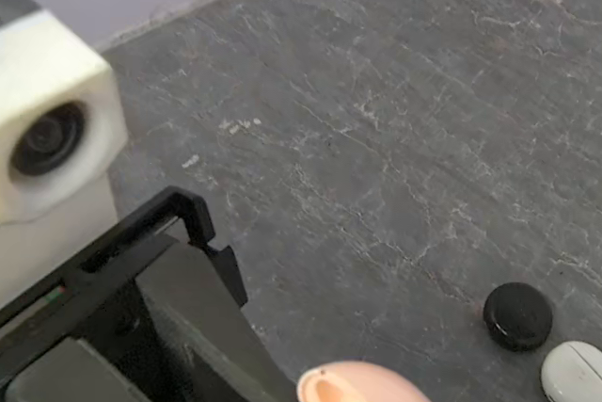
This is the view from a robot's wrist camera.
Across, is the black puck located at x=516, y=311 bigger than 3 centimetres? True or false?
true

